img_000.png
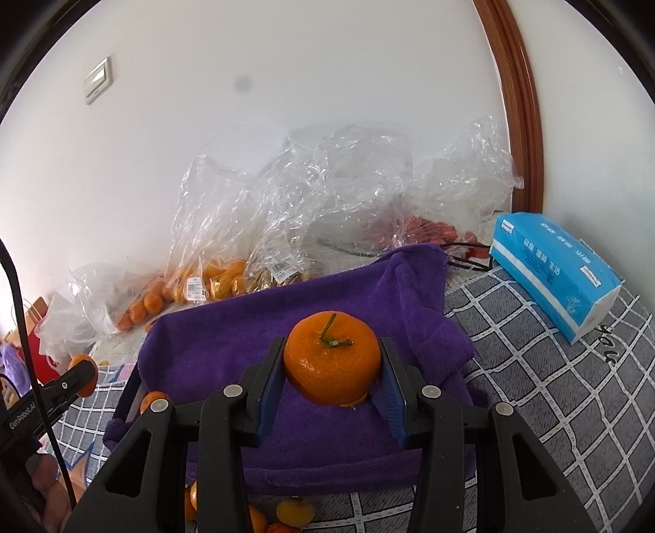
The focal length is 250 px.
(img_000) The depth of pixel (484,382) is 15.5 cm.
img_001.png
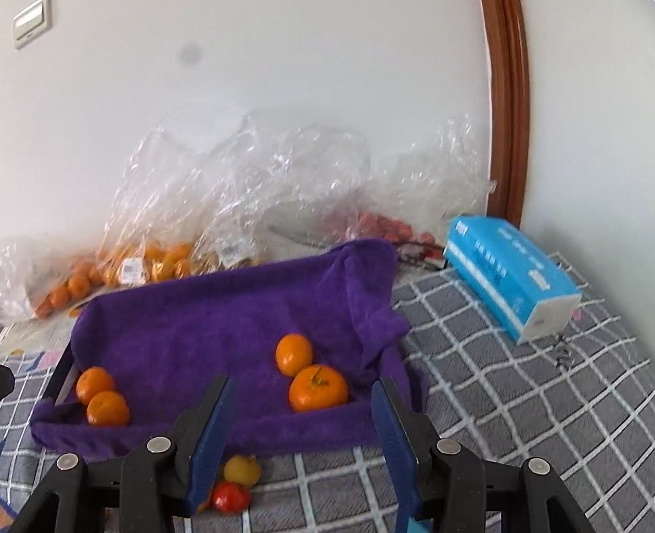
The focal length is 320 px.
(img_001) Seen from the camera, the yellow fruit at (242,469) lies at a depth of 17.2 cm.
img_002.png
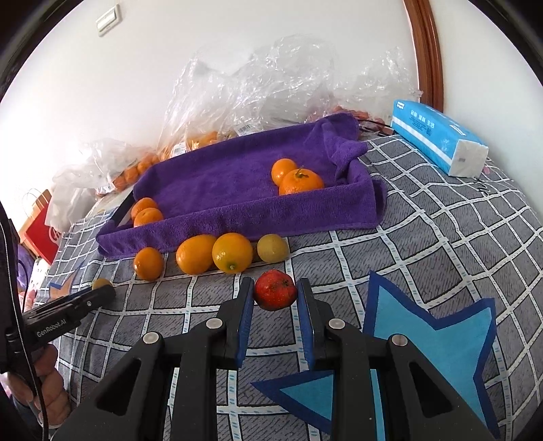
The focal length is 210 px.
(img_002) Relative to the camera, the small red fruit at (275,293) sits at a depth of 10.6 cm.
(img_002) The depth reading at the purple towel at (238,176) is 28.3 cm.
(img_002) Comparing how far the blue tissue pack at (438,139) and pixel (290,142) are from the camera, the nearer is the blue tissue pack at (438,139).
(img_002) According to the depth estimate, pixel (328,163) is 25.6 cm from the camera.
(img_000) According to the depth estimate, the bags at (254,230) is 35.7 cm from the camera.
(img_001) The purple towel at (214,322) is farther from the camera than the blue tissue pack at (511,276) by 5.9 cm.
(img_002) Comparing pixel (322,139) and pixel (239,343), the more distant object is pixel (322,139).
